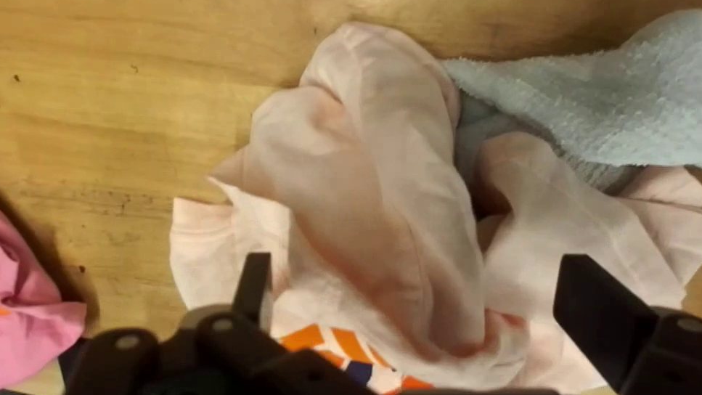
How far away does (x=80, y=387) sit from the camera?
0.091m

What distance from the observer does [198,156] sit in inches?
12.98

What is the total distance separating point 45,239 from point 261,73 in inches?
8.61

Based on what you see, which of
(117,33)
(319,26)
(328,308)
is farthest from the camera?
(117,33)

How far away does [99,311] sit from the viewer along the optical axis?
40.2cm

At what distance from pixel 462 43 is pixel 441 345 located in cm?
15.4

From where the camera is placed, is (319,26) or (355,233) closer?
(355,233)

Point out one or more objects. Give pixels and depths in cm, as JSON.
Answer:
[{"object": "wooden table", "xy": [125, 115], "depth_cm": 32.6}]

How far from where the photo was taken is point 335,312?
0.192 meters

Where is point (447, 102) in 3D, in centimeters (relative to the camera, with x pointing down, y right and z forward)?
(-4.5, 4.6, 25.8)

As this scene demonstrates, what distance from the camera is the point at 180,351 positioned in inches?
4.38

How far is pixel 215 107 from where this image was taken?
31.4cm

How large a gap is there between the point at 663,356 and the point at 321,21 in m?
0.230

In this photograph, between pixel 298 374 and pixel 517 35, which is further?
pixel 517 35

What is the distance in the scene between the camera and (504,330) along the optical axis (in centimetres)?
22.0

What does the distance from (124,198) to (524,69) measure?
262 mm

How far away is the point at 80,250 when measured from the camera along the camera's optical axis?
0.380 metres

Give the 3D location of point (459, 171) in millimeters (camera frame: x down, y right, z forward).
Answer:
(-13, 55, 274)
